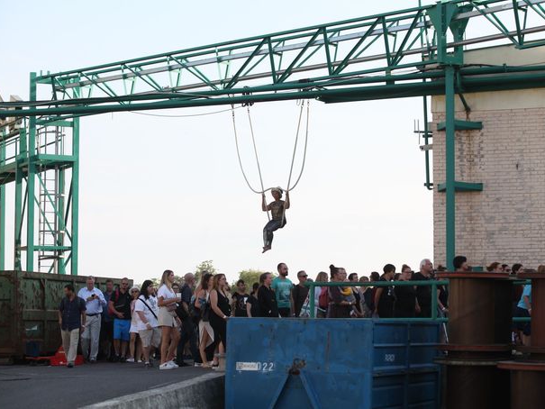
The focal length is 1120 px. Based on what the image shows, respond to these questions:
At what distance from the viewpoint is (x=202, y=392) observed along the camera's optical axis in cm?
1491

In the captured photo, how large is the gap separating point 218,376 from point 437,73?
1124cm

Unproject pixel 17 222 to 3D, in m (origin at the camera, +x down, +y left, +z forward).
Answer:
(0.65, 9.36, 41.21)

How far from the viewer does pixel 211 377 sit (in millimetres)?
15509

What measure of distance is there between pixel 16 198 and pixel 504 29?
915 inches

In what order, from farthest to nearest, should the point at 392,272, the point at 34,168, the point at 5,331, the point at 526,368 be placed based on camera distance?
the point at 34,168 → the point at 5,331 → the point at 392,272 → the point at 526,368

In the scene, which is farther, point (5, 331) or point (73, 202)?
point (73, 202)

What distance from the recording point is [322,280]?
19087 mm

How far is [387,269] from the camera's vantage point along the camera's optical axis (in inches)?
722

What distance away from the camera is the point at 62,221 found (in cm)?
3963

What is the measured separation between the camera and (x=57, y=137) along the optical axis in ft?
128

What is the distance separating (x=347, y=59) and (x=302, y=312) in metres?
8.18

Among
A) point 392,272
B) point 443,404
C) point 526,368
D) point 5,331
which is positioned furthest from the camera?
point 5,331

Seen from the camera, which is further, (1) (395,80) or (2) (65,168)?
(2) (65,168)

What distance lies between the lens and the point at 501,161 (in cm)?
2714

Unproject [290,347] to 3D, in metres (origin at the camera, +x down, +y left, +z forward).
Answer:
(1.82, -0.23, 14.26)

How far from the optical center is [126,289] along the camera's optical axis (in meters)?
23.0

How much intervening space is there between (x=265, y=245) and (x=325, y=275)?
3.10 m

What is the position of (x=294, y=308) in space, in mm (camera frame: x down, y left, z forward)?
(1819, -378, 19575)

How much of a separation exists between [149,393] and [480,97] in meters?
16.2

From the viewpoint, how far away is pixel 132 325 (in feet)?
71.2

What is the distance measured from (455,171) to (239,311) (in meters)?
8.87

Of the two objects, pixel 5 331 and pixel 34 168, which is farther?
pixel 34 168
